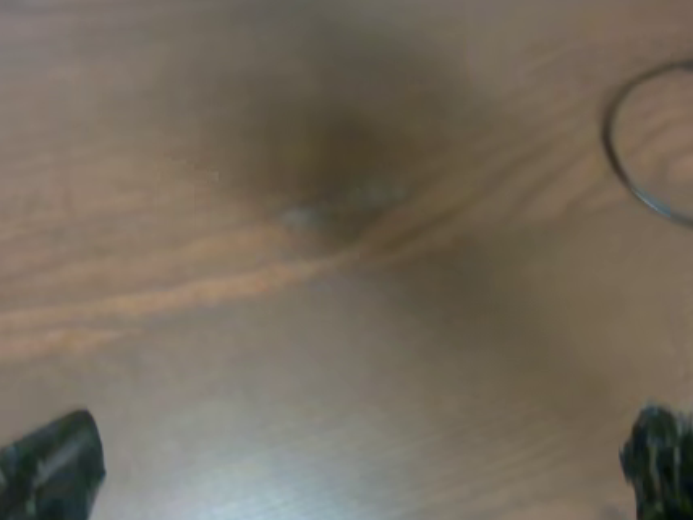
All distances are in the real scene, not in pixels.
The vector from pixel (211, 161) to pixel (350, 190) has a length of 0.093 metres.
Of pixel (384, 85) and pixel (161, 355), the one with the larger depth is pixel (384, 85).
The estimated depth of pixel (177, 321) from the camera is 0.321 metres.
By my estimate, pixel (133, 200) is 0.337 metres from the camera.
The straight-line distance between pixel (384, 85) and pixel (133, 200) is 0.185 metres.
